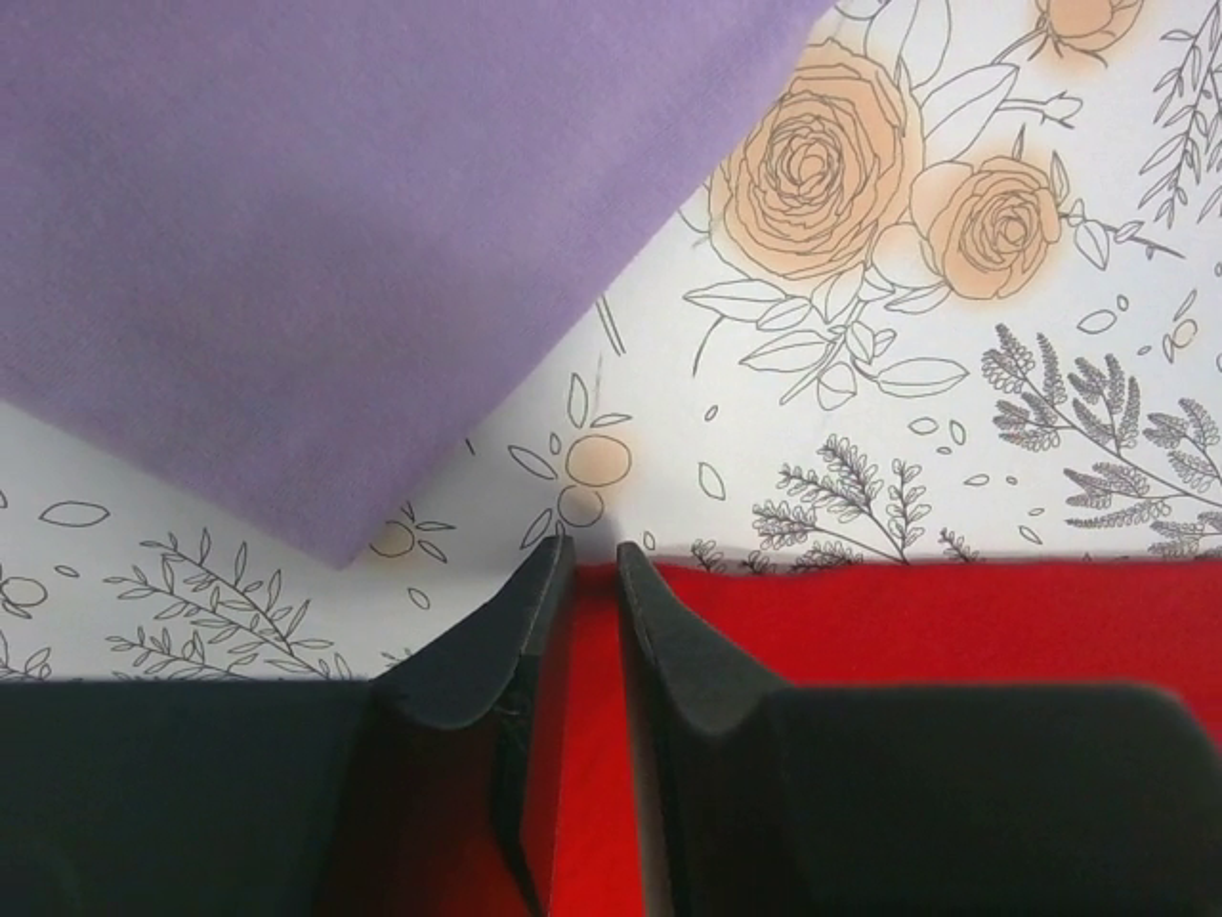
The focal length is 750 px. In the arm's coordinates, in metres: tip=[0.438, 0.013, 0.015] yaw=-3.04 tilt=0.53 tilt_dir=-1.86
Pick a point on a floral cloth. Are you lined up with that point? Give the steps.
Floral cloth: at (923, 329)
Going straight down, the gripper lands at: (586, 548)
Error right in the image ~ 0.068 m
Error up in the image ~ 0.041 m
Image right, in the arm's axes = (cos(yaw), sin(yaw)) = (cos(-3.04), sin(-3.04)) = (-0.995, -0.101)
Image up, in the arm's axes = (-sin(yaw), cos(yaw)) = (0.101, -0.995)
Move = error right * image right + error up * image up = 0.068 * (-0.995, -0.101) + 0.041 * (0.101, -0.995) = (-0.064, -0.048) m
Target = tip + move = (0.438, 0.013) + (-0.064, -0.048) = (0.374, -0.035) m
Length of the move = sqrt((-0.064)**2 + (-0.048)**2) = 0.080 m
Lined up (within 0.02 m)? 0.080 >= 0.02, so no
